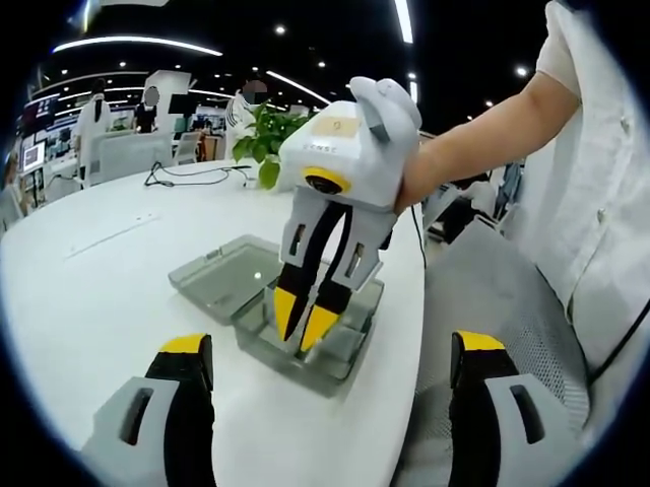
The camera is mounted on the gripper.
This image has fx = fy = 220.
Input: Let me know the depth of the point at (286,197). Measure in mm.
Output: 680 mm
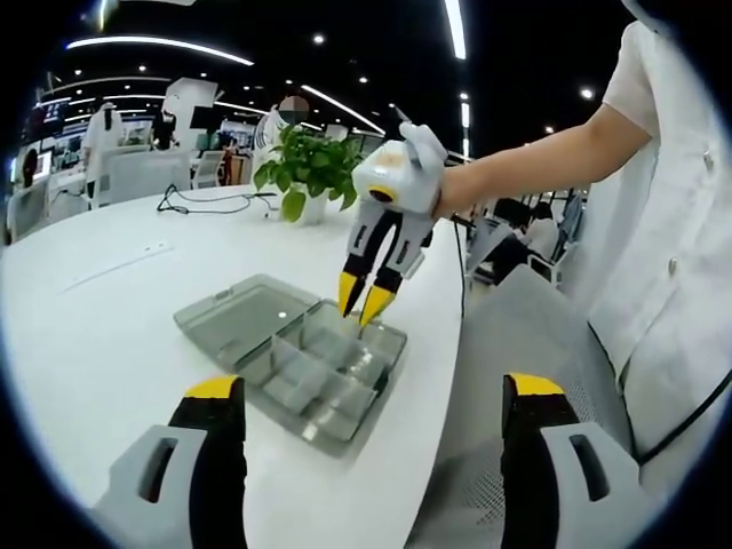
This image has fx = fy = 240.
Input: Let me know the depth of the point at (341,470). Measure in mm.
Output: 152 mm
